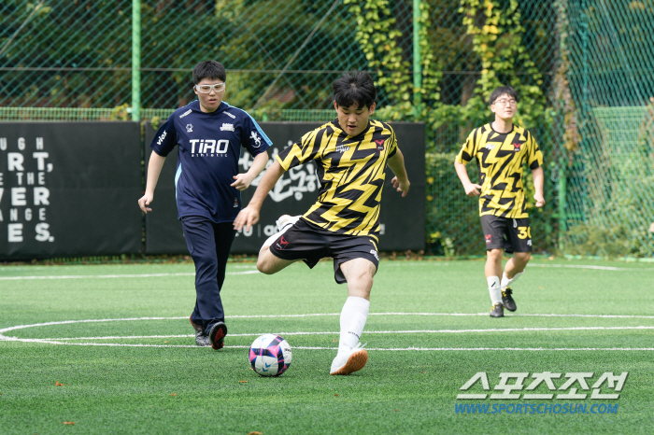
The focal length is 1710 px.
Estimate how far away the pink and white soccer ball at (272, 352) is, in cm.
956.2
